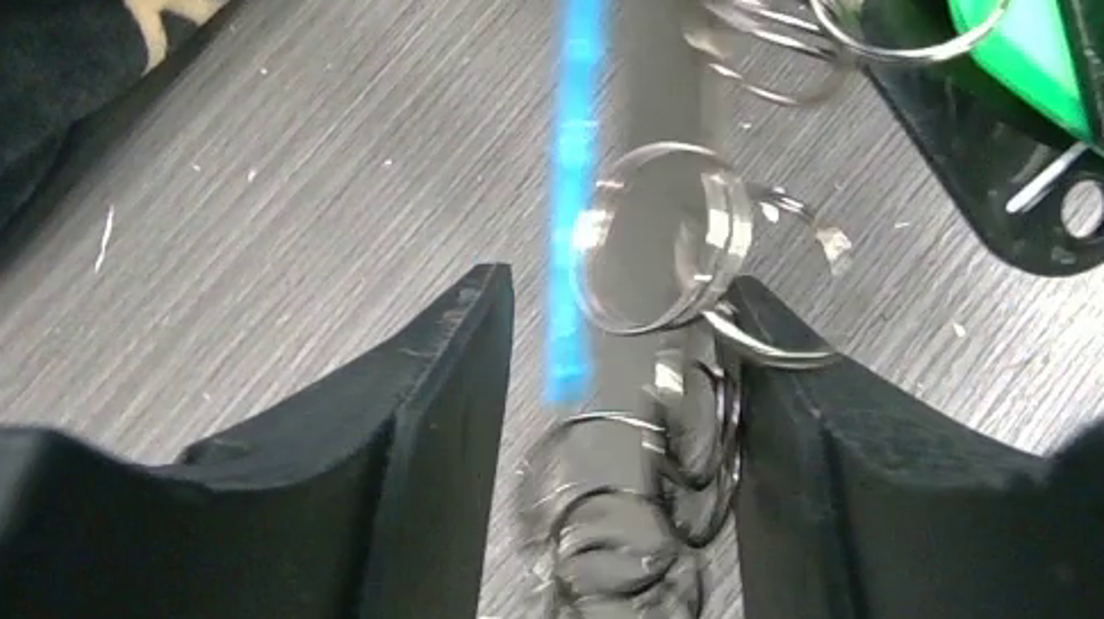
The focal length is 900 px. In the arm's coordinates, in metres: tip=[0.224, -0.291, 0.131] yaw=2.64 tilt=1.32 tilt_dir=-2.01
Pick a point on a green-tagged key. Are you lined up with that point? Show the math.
Green-tagged key: at (1011, 12)
Where the gripper would land if lowered vertically: (713, 410)
Error right in the picture ≈ 0.055 m
Error up in the picture ≈ 0.002 m
Picture right, in the arm's axes = (cos(yaw), sin(yaw)) = (cos(2.64), sin(2.64)) = (-0.877, 0.481)
Picture up, in the arm's axes = (-sin(yaw), cos(yaw)) = (-0.481, -0.877)
Move = error right × picture right + error up × picture up = 0.055 × (-0.877, 0.481) + 0.002 × (-0.481, -0.877) = (-0.049, 0.025) m
Target = tip + move = (0.224, -0.291) + (-0.049, 0.025) = (0.175, -0.266) m
Length of the move = √((-0.049)² + 0.025²) = 0.055 m
Lined up (within 0.02 m)? 0.055 ≥ 0.02, so no
